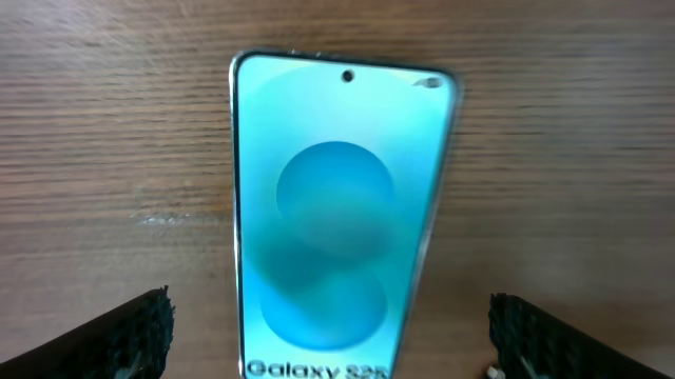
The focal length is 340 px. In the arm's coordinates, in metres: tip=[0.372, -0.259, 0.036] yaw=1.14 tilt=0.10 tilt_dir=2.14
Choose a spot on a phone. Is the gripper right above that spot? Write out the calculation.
Phone: at (343, 120)
Going straight down, the gripper lands at: (330, 245)
Error right in the picture ≈ 0.004 m
Error up in the picture ≈ 0.047 m
Picture right, in the arm's axes = (cos(yaw), sin(yaw)) = (cos(1.14), sin(1.14)) = (0.418, 0.909)
Picture up, in the arm's axes = (-sin(yaw), cos(yaw)) = (-0.909, 0.418)
Move = error right × picture right + error up × picture up = 0.004 × (0.418, 0.909) + 0.047 × (-0.909, 0.418) = (-0.041, 0.023) m
Target = tip + move = (0.372, -0.259) + (-0.041, 0.023) = (0.331, -0.236) m
Length of the move = √((-0.041)² + 0.023²) = 0.047 m
Lined up (within 0.02 m)? 0.047 ≥ 0.02, so no
